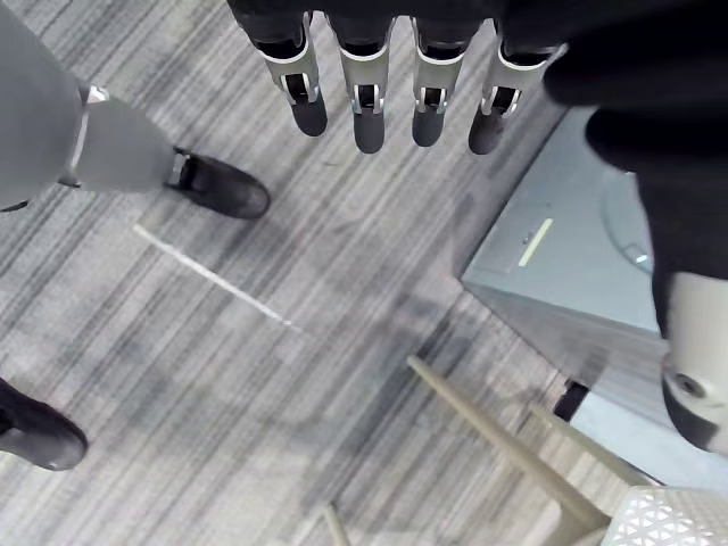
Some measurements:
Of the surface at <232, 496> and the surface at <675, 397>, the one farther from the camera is the surface at <232, 496>.
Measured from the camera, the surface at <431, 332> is 73cm away.
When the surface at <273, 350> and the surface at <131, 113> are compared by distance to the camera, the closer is the surface at <131, 113>.
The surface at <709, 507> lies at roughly 30cm from the camera.
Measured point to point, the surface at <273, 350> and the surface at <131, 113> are 41cm apart.
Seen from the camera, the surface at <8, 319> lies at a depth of 45cm.
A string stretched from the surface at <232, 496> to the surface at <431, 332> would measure 48cm.
